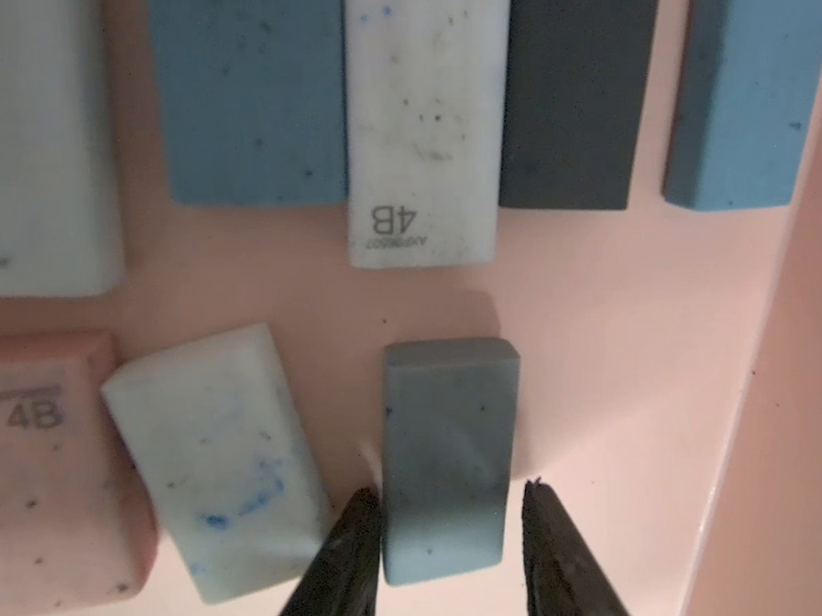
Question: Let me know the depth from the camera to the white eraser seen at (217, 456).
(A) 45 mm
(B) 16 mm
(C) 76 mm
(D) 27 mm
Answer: (C)

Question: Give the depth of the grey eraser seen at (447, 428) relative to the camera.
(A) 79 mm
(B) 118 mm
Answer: (A)

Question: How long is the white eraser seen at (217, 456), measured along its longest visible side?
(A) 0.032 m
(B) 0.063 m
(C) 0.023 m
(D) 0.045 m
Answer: (D)

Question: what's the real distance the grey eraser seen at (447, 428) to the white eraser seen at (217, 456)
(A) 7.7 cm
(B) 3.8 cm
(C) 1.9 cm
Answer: (B)

